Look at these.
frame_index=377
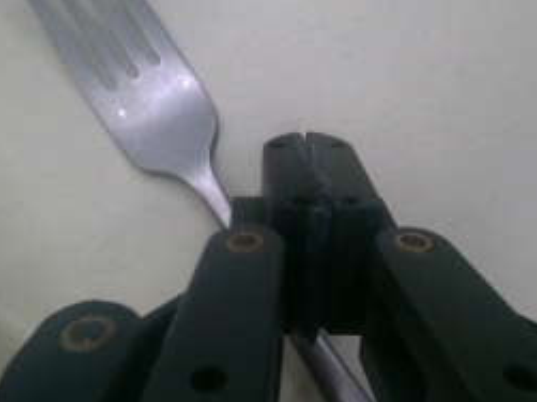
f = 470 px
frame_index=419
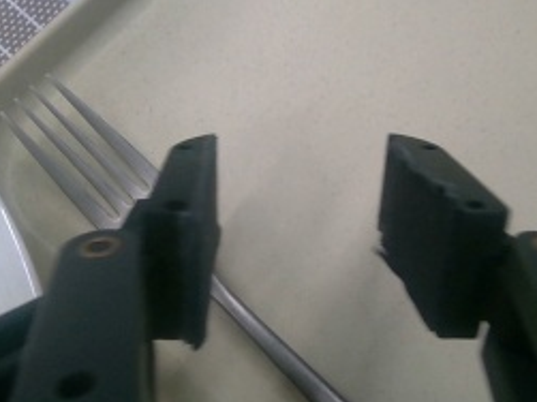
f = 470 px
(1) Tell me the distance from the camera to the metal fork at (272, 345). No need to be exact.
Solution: approx. 128 millimetres
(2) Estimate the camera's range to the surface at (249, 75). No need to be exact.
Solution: approx. 145 millimetres
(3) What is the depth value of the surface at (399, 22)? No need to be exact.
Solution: approx. 153 millimetres
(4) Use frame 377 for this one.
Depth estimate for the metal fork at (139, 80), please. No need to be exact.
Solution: approx. 108 millimetres
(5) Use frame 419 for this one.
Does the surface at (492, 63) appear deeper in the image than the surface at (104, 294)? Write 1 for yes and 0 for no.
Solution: 1
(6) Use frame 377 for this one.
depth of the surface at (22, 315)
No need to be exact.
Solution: approx. 102 millimetres
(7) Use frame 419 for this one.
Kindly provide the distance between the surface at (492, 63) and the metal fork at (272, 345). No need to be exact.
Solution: approx. 114 millimetres
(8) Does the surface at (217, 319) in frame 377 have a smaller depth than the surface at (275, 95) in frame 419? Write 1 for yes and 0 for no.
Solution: 1
